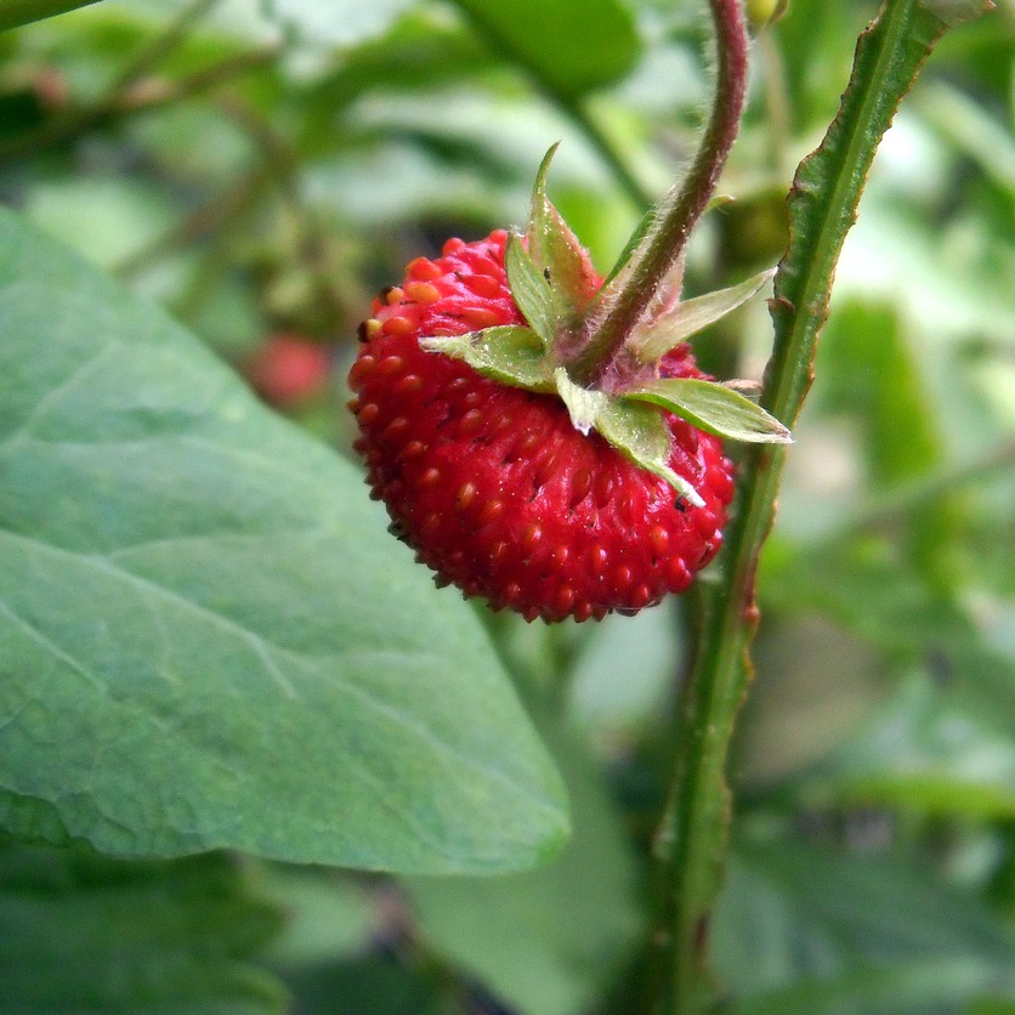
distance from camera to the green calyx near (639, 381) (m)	0.077
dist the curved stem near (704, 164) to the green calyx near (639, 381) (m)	0.010
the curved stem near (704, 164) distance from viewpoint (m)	0.071
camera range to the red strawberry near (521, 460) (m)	0.076
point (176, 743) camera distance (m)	0.075
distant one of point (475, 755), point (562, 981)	point (562, 981)
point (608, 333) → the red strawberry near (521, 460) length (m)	0.005
